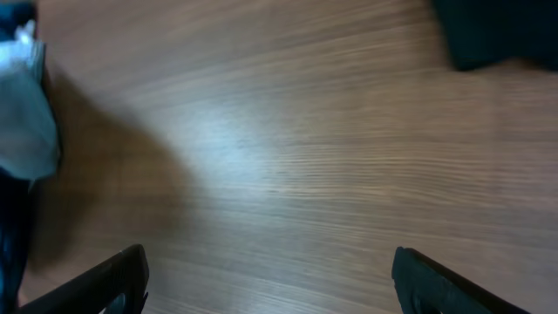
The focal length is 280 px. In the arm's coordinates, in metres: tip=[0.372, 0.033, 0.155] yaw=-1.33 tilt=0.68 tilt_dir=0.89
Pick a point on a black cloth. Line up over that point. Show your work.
Black cloth: at (497, 31)
Spot straight below the gripper: (361, 213)
Error right in the picture ≈ 0.097 m
Error up in the picture ≈ 0.132 m
Picture right, in the arm's axes = (cos(yaw), sin(yaw)) = (cos(-1.33), sin(-1.33)) = (0.238, -0.971)
Picture up, in the arm's axes = (-sin(yaw), cos(yaw)) = (0.971, 0.238)
Move = error right × picture right + error up × picture up = 0.097 × (0.238, -0.971) + 0.132 × (0.971, 0.238) = (0.151, -0.063) m
Target = tip + move = (0.372, 0.033) + (0.151, -0.063) = (0.523, -0.030) m
Length of the move = √(0.151² + (-0.063)²) = 0.164 m
Lined up before moving (within 0.02 m)? 0.164 ≥ 0.02, so no
